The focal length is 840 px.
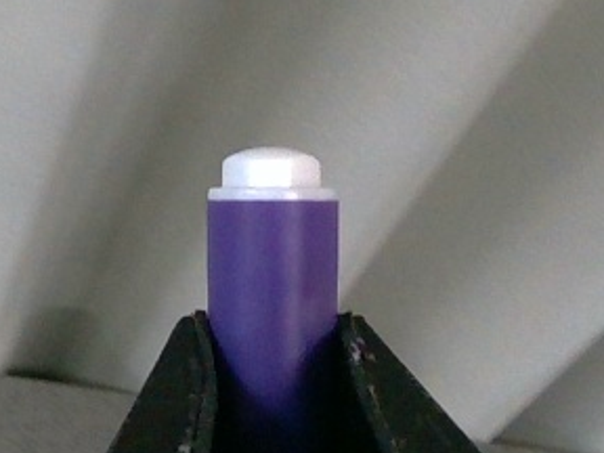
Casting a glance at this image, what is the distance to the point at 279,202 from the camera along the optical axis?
9.3cm

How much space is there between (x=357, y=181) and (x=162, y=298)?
0.412 feet

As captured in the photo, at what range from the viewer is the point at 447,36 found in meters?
0.29

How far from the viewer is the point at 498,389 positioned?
48.4cm

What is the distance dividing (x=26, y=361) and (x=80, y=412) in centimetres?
3.9

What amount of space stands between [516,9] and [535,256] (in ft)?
0.57

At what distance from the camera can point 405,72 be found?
30.3 cm

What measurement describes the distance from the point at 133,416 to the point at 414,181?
0.26m

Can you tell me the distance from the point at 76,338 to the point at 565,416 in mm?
315

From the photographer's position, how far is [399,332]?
477 millimetres

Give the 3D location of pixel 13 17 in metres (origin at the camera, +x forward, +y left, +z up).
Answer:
(0.261, 0.094, 0.068)

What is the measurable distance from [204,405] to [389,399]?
0.02 metres

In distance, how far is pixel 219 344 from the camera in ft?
0.31

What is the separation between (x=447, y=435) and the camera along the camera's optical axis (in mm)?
82

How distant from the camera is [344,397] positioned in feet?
0.29

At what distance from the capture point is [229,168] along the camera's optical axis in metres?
0.10

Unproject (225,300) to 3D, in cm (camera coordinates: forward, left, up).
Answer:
(9.3, 0.9, -0.8)

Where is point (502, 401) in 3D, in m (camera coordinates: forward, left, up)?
(0.490, -0.109, -0.097)
